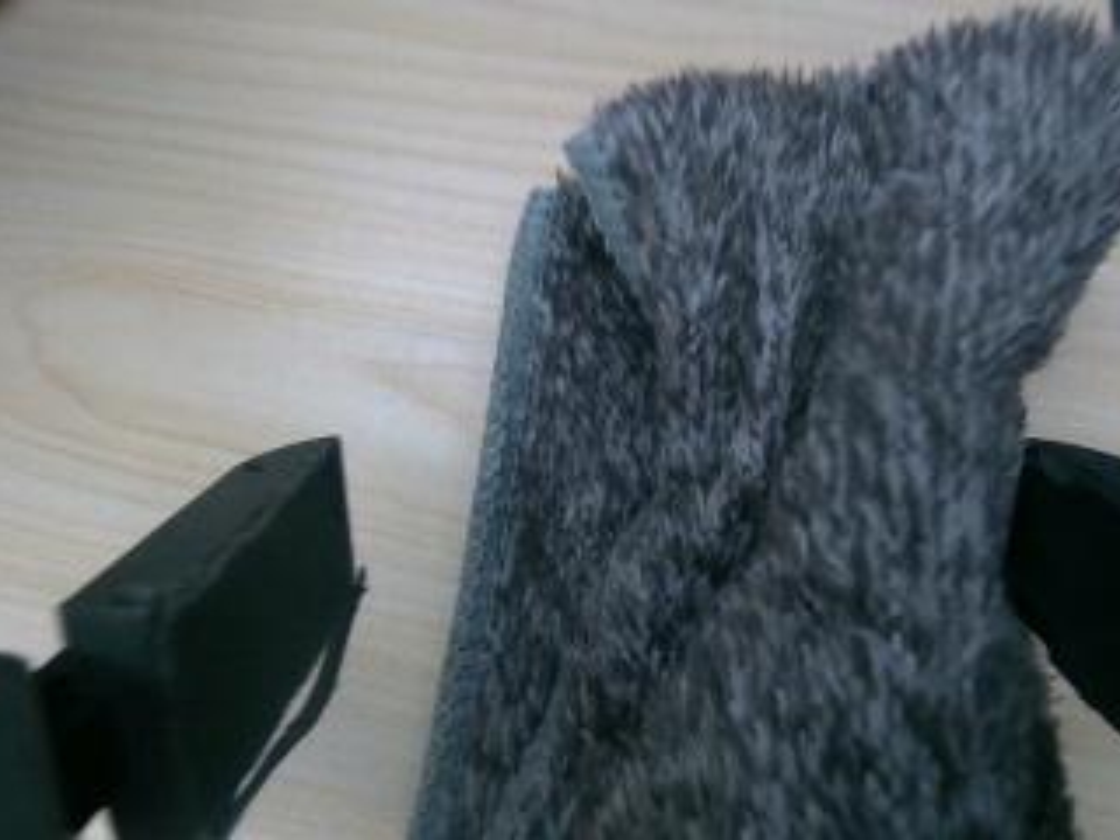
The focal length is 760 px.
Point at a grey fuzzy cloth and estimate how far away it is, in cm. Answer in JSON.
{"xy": [799, 456], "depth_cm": 8.5}
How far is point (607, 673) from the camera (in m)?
0.089
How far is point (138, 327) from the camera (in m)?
0.148
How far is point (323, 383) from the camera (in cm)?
14.3
